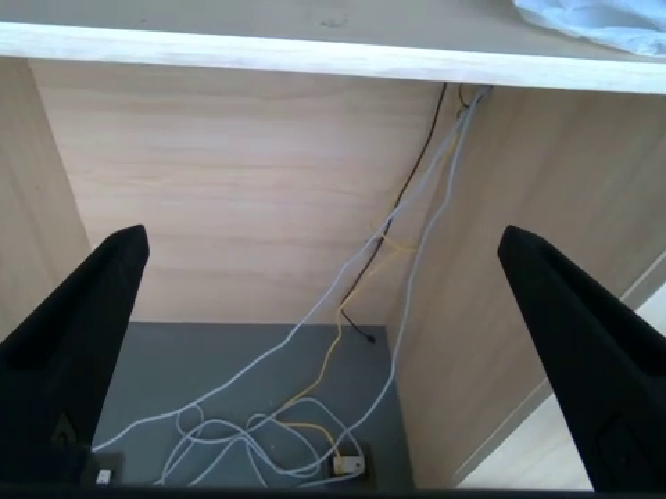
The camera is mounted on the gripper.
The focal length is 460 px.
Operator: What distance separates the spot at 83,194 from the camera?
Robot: 88.0 centimetres
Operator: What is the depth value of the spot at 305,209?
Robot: 98.0 centimetres
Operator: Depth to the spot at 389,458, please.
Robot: 106.1 centimetres
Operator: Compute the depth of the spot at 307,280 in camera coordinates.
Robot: 113.5 centimetres
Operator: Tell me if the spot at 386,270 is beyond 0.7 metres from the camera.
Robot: Yes
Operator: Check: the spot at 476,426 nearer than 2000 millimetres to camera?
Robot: Yes
